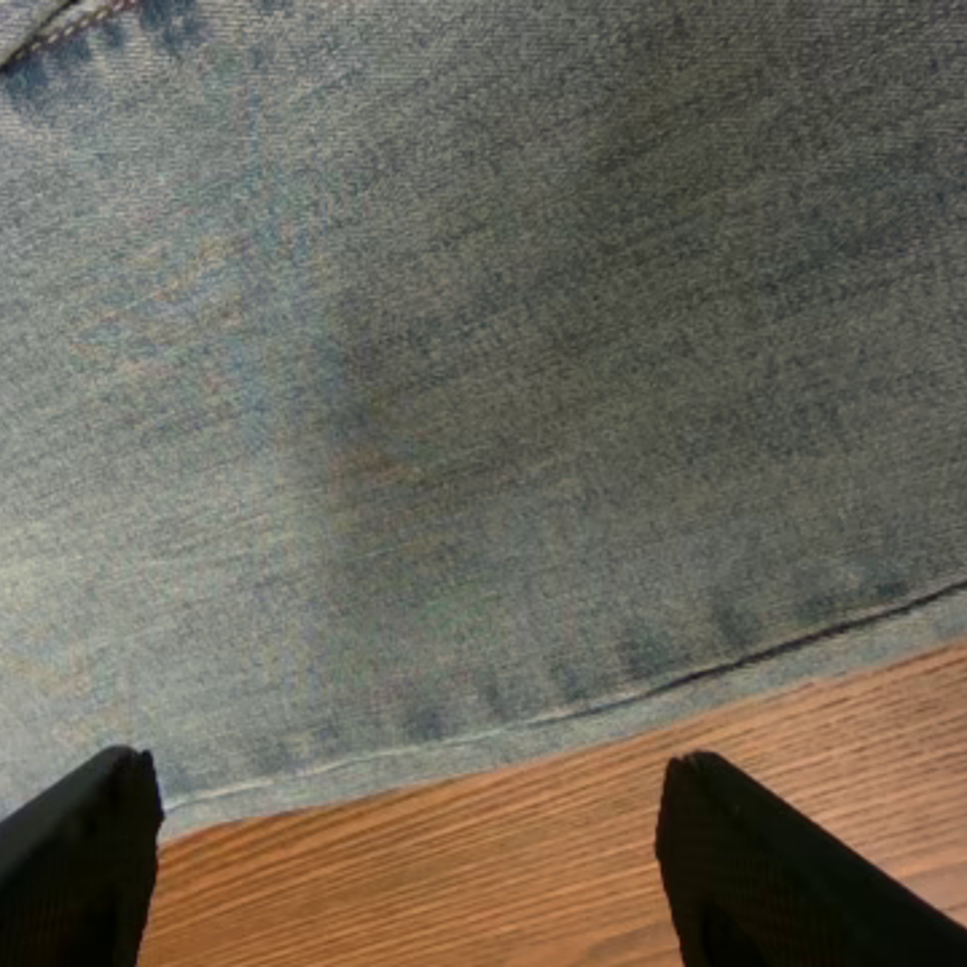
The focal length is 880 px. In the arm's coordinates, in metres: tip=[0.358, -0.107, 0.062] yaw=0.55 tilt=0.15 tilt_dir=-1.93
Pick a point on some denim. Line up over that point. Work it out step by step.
Denim: at (409, 388)
Where the gripper would land: (453, 486)
Gap right in the image ~ -0.008 m
Gap up in the image ~ 0.018 m
Image right, in the arm's axes = (cos(yaw), sin(yaw)) = (cos(0.55), sin(0.55)) = (0.853, 0.523)
Image up, in the arm's axes = (-sin(yaw), cos(yaw)) = (-0.523, 0.853)
Move = gap right * image right + gap up * image up = -0.008 * (0.853, 0.523) + 0.018 * (-0.523, 0.853) = (-0.016, 0.011) m
New position = tip + move = (0.358, -0.107) + (-0.016, 0.011) = (0.342, -0.096) m
Distance to move = sqrt((-0.016)**2 + 0.011**2) = 0.019 m
Lined up before the move (within 0.02 m)? 0.019 < 0.02, so yes
